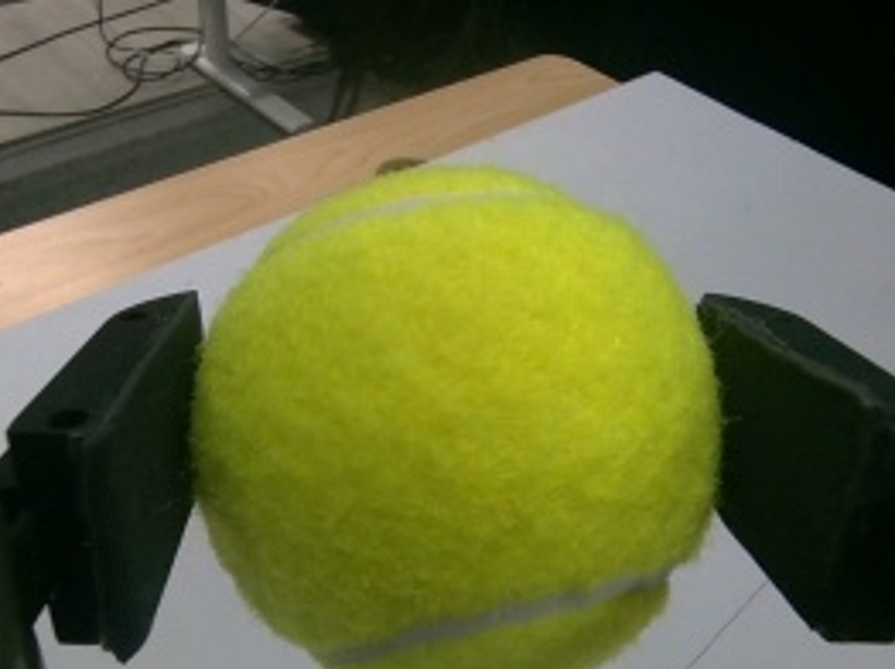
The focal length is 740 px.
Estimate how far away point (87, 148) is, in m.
1.719
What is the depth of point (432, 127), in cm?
54.9
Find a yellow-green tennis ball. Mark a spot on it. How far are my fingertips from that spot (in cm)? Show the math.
Where the fingertips would meet: at (431, 377), depth ≈ 10.8 cm
Yellow-green tennis ball: at (456, 428), depth ≈ 7.9 cm
Ahead = object depth − fingertip depth = 7.9 − 10.8 = -2.9 cm
Right of the fingertips ≈ 0.1 cm
Down from the fingertips ≈ 0.7 cm
Distance = √(ahead² + right² + down²) = √((-2.9)² + 0.1² + 0.7²) = 3.0 cm
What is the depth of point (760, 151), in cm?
52.2
